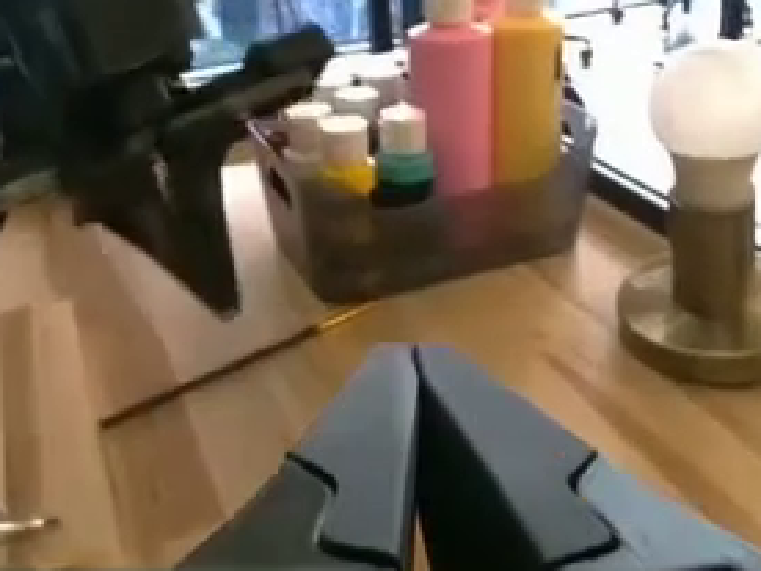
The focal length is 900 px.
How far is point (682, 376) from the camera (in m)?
0.436
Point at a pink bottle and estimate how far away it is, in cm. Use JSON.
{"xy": [448, 42], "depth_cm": 51.1}
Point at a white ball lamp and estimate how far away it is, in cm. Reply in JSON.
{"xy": [718, 307], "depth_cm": 44.0}
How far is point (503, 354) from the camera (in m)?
0.467
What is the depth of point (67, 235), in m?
0.636
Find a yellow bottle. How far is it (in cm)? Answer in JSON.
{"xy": [528, 28], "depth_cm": 52.0}
